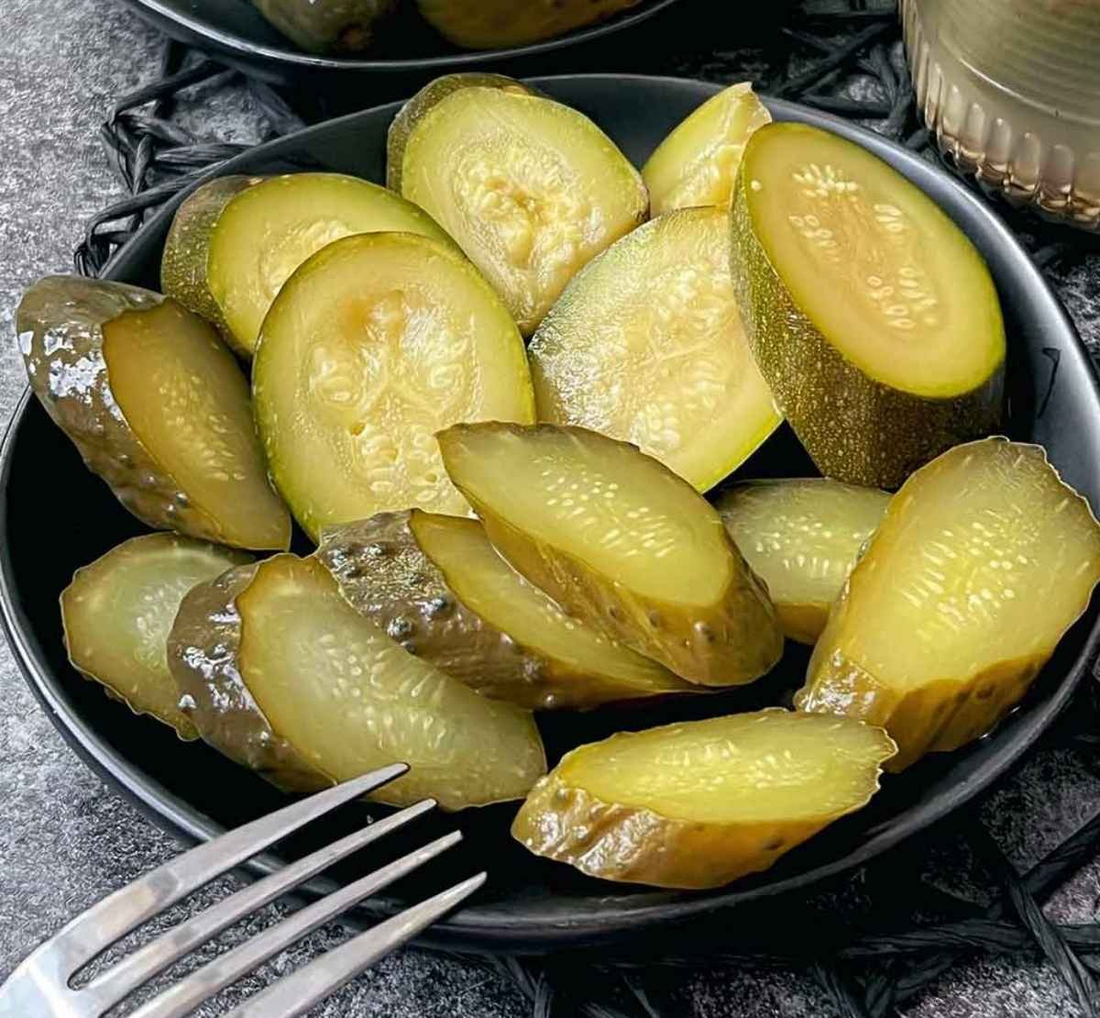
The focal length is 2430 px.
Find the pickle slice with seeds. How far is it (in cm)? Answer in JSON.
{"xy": [703, 794], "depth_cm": 31.1}
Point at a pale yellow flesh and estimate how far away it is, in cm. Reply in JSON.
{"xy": [733, 766], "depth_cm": 31.6}
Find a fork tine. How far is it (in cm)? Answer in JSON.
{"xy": [198, 869], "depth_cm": 31.9}
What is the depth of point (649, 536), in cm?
33.2
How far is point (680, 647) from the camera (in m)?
0.324
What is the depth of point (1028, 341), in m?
0.385
